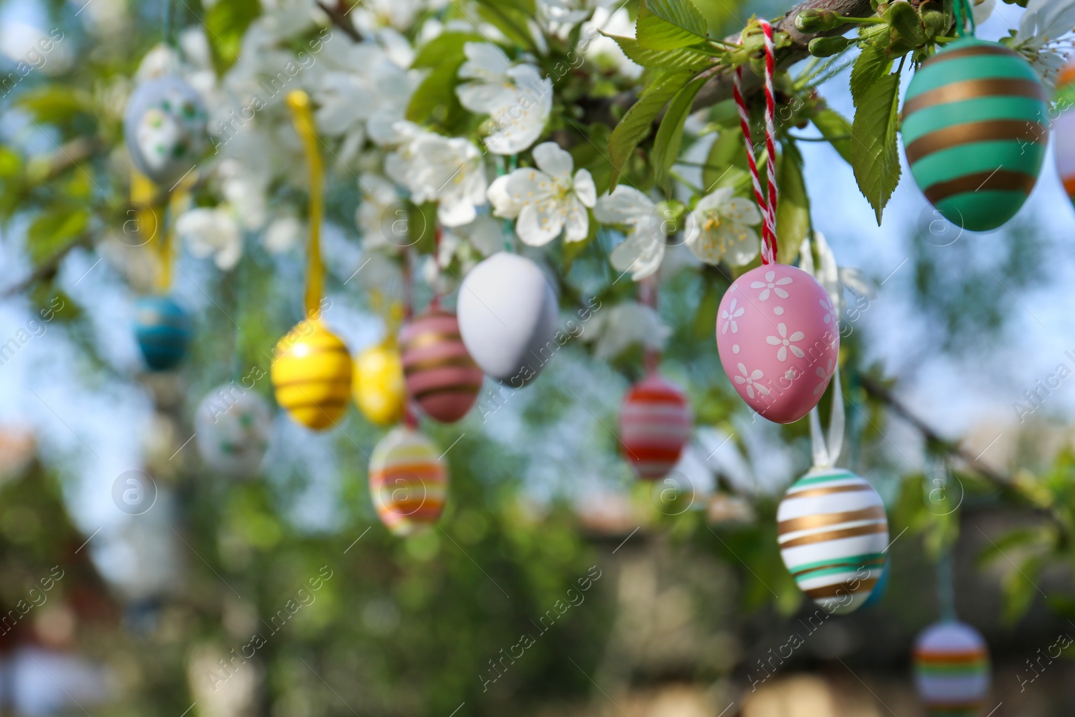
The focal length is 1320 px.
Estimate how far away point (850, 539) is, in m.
0.502
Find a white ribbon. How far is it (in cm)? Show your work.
Position in the image: (836, 296)
Edge pixels: (820, 233), (829, 466)
Size in the image = sqrt((829 - 820)^2 + (466 - 233)^2) = 233 px
Physical size ≈ 9.5 cm
Depth = focal length * physical size / size in the image = 1320 * 9.5 / 233 = 53.8 cm
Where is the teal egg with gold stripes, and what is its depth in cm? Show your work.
Position in the image: (976, 132)
Edge pixels: (974, 37), (978, 229)
Size in the image = sqrt((978 - 974)^2 + (229 - 37)^2) = 192 px
Physical size ≈ 5.8 cm
Depth = focal length * physical size / size in the image = 1320 * 5.8 / 192 = 39.9 cm
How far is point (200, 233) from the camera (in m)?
0.798
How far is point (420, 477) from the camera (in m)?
0.755
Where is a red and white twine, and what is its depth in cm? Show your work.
Position in the image: (770, 144)
Edge pixels: (759, 19), (768, 263)
Size in the image = sqrt((768 - 759)^2 + (263 - 19)^2) = 244 px
Physical size ≈ 8.2 cm
Depth = focal length * physical size / size in the image = 1320 * 8.2 / 244 = 44.4 cm
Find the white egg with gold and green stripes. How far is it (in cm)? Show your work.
Position in the image: (833, 537)
Edge pixels: (822, 469), (844, 613)
Size in the image = sqrt((844 - 822)^2 + (613 - 469)^2) = 146 px
Physical size ≈ 5.6 cm
Depth = focal length * physical size / size in the image = 1320 * 5.6 / 146 = 50.6 cm
